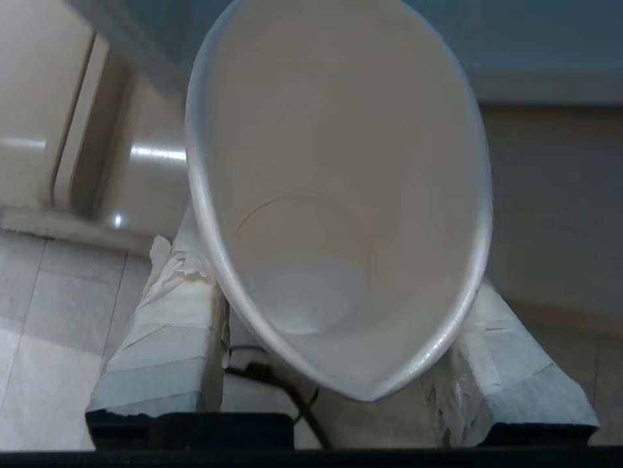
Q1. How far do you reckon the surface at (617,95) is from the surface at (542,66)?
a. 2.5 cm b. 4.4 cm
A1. b.

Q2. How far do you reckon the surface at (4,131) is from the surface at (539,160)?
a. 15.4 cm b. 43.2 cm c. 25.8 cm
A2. b.

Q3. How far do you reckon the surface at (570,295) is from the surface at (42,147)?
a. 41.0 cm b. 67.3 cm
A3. a.

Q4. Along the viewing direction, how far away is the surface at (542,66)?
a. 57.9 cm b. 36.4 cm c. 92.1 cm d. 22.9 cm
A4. d.

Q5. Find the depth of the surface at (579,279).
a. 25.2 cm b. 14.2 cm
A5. a.

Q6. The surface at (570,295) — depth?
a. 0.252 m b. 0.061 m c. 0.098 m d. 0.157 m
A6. a.

